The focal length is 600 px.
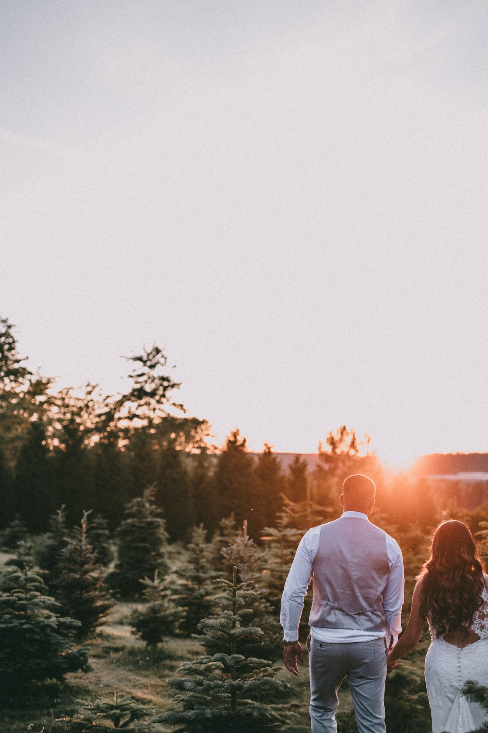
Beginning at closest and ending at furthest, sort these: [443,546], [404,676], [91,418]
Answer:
1. [443,546]
2. [404,676]
3. [91,418]

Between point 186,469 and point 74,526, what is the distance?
18.4m

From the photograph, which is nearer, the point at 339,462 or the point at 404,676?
the point at 404,676

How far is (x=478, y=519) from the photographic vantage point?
18.9 metres

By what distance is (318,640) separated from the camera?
431 centimetres

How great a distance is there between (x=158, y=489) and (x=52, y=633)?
22302mm

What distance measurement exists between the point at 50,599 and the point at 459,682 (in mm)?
5411

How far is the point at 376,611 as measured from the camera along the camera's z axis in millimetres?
4332

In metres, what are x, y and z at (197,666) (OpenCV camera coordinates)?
(-0.34, 2.19, 4.52)

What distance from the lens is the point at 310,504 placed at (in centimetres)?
1414

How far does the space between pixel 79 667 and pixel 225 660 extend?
4477mm

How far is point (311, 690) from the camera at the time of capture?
14.8ft

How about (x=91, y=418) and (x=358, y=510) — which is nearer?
(x=358, y=510)

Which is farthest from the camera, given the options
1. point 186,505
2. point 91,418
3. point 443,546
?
point 91,418

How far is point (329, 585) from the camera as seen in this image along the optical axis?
4.32 m

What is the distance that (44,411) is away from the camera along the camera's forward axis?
4581 centimetres

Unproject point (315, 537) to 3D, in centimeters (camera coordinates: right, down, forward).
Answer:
(52, 125, 446)

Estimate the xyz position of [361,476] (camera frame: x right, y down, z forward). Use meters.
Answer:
(0.91, 0.86, 4.69)

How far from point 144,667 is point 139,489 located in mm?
20415

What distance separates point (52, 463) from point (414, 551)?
2114 centimetres

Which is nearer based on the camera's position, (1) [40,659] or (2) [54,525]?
(1) [40,659]

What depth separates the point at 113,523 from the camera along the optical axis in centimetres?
3000

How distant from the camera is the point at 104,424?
4647cm
